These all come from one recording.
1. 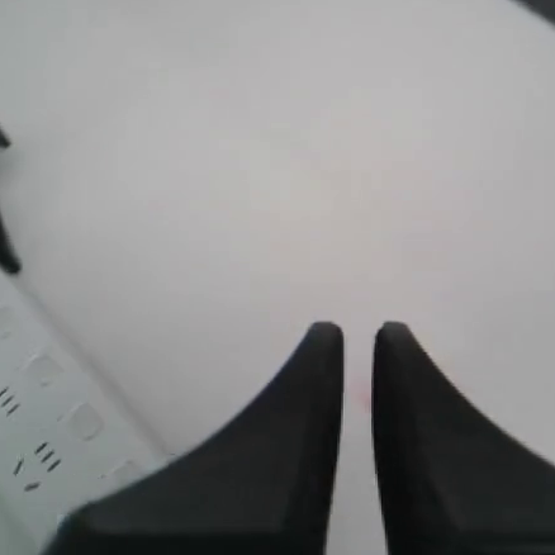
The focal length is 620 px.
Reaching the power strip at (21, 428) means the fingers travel 7.0 in to the left, 5.9 in down and 7.2 in forward.
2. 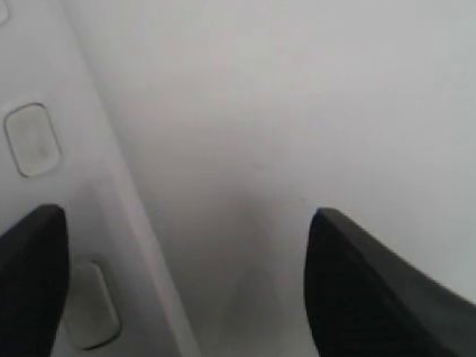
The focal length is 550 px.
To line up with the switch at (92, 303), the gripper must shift left.
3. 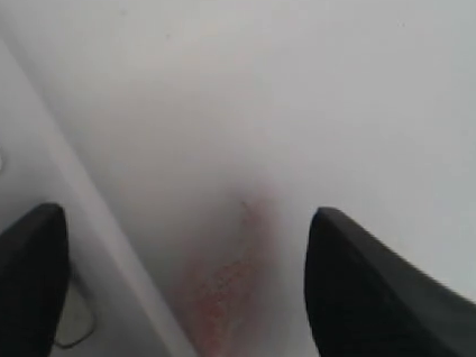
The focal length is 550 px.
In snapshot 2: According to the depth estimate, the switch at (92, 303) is 4.8 in from the camera.
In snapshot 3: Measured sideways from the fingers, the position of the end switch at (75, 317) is 1.0 in to the left.
